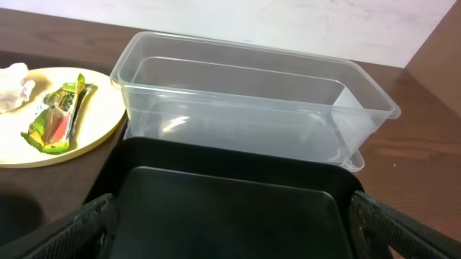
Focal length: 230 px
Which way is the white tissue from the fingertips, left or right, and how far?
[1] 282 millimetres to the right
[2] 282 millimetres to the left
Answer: [2] 282 millimetres to the left
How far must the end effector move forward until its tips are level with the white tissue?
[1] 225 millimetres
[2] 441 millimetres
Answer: [1] 225 millimetres
